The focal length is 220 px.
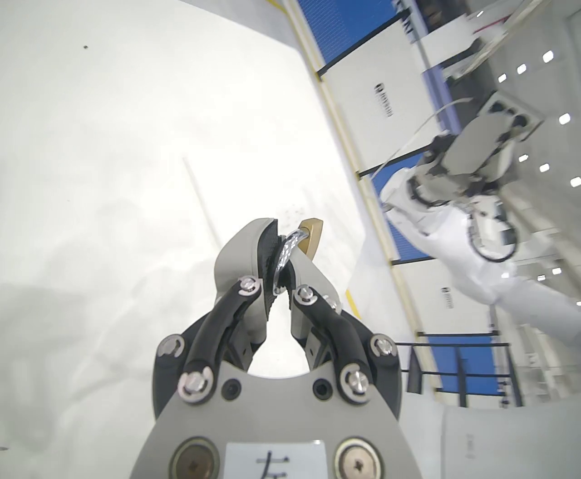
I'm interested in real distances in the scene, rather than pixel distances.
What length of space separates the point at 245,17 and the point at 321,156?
210.0cm

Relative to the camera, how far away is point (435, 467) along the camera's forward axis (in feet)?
1.01

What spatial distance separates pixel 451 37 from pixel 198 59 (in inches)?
155.73

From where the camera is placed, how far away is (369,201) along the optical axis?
10.792 feet

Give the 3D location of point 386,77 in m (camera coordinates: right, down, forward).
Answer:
(1.221, -1.905, 2.443)

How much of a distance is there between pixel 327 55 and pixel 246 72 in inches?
121.42

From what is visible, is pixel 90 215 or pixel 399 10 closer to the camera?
pixel 90 215

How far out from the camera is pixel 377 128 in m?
2.76

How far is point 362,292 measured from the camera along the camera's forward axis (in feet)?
8.24

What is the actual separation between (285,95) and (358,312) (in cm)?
227.8

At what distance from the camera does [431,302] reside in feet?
11.89

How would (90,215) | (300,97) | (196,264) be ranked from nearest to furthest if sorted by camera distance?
(90,215)
(196,264)
(300,97)

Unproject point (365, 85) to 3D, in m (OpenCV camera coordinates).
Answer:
(1.017, -1.907, 2.586)

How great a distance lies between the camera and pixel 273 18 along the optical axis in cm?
212.6

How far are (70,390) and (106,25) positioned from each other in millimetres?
326

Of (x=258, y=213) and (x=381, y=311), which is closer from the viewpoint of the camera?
(x=258, y=213)

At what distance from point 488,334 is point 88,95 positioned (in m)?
5.04

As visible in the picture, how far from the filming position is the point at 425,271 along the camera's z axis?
11.097ft

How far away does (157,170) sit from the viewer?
21.4 cm

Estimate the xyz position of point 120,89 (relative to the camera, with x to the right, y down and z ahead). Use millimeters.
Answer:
(-156, -146, 197)

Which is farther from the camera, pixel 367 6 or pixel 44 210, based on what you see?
pixel 367 6

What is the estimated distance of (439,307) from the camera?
11.741ft

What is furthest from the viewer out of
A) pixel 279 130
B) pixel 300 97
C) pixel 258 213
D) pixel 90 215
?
pixel 300 97
